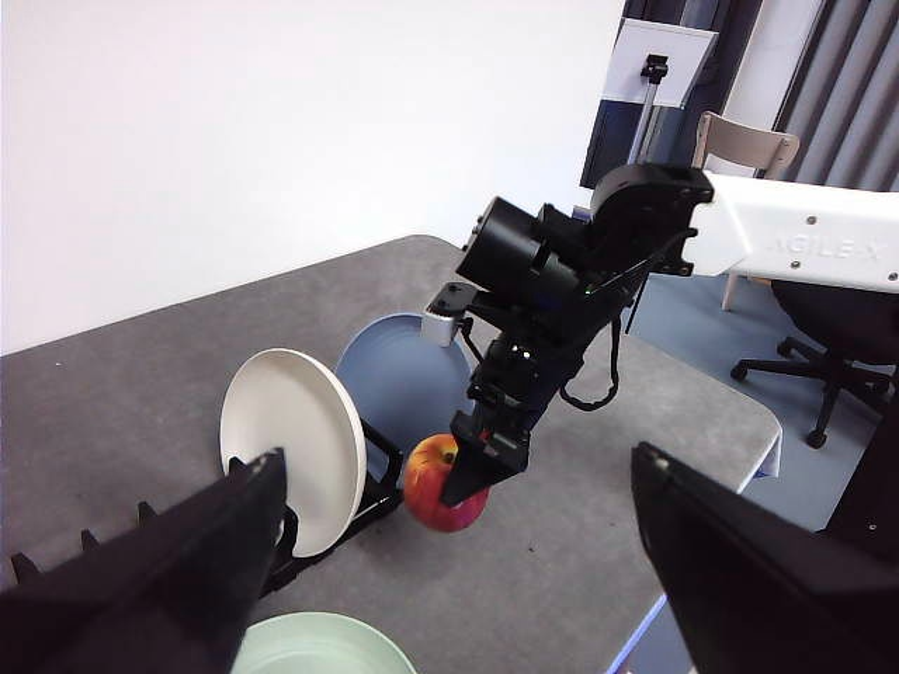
Q: How long is a straight line from the fingertips to the apple?
A: 42.6 cm
